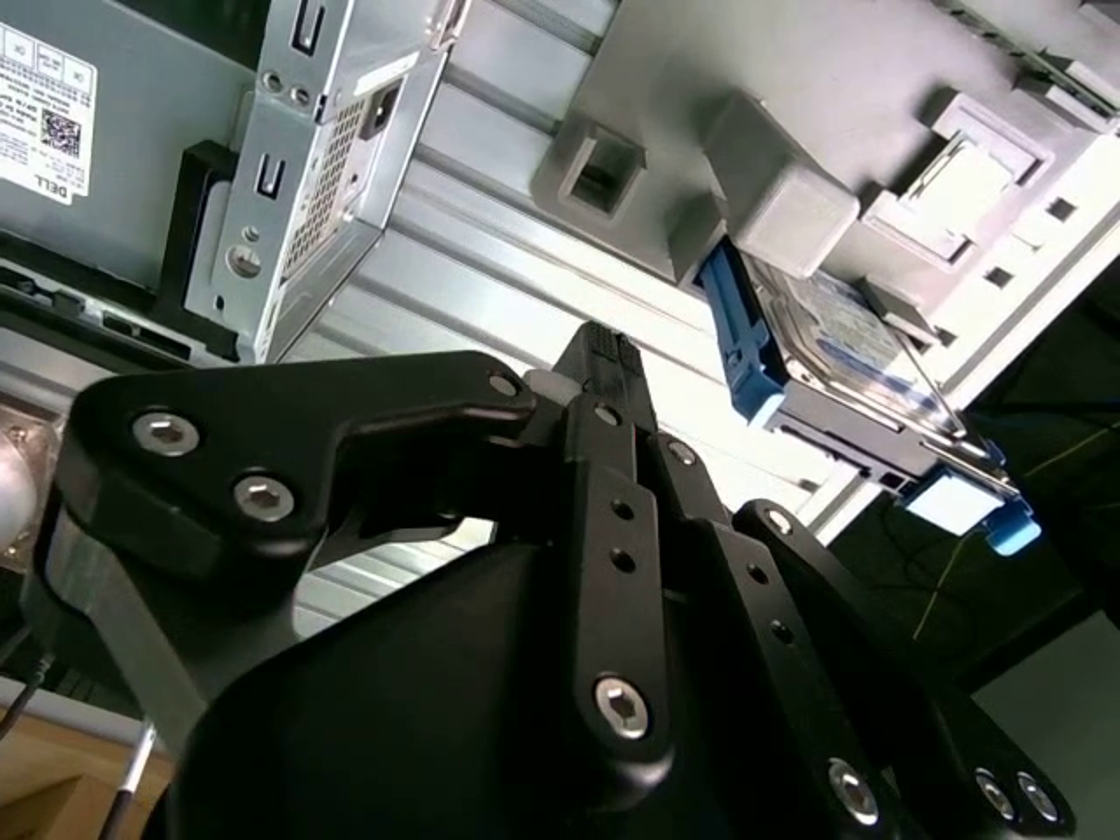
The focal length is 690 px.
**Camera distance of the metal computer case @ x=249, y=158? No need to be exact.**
17 centimeters

